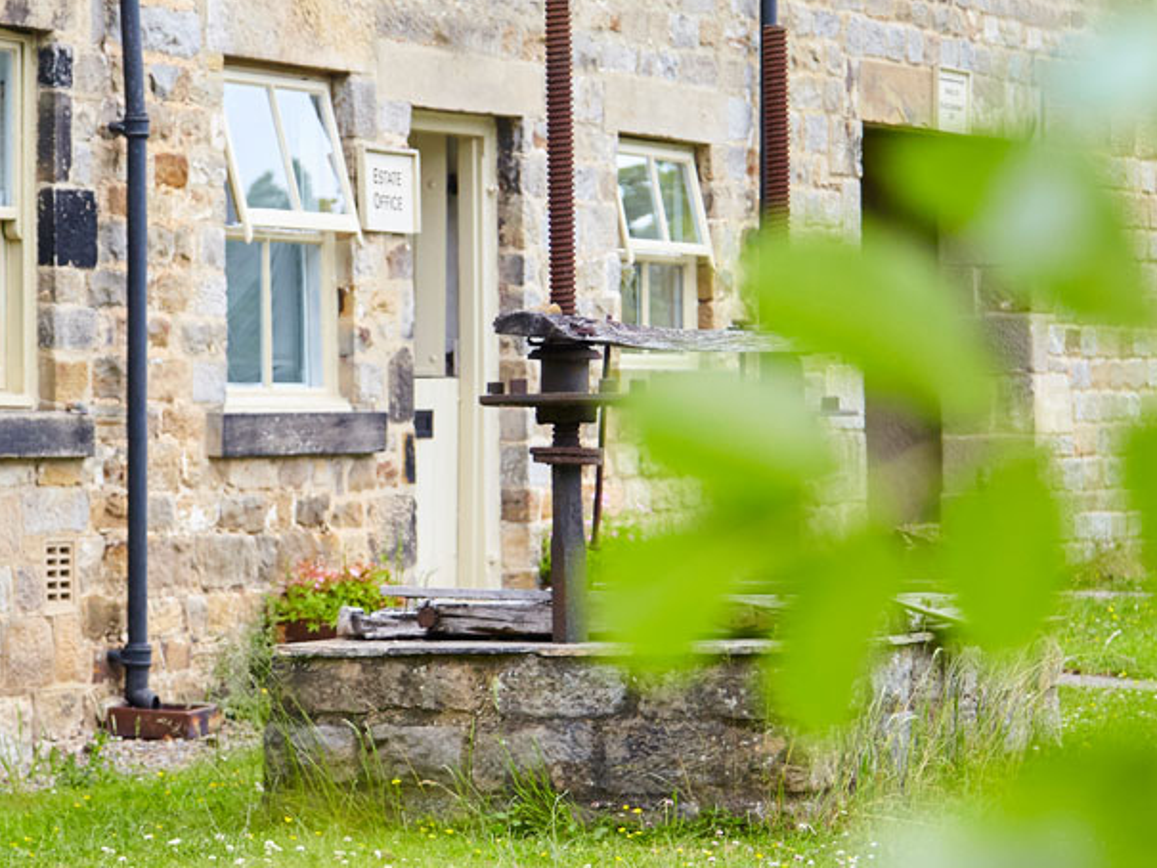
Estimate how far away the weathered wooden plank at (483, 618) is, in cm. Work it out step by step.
Edges: (415, 620), (551, 620)
Real size ~ 38.1 cm
Size in pixels = 551 - 415 = 136 px
Focal length ~ 4460 px
Depth = focal length * real size / size in pixels = 4460 * 38.1 / 136 = 1249.5 cm
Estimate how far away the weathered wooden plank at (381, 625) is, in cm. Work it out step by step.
Edges: (335, 628), (426, 629)
Real size ~ 25.8 cm
Size in pixels = sqrt((426 - 335)**2 + (629 - 628)**2) = 91 px
Depth = focal length * real size / size in pixels = 4460 * 25.8 / 91 = 1264.5 cm
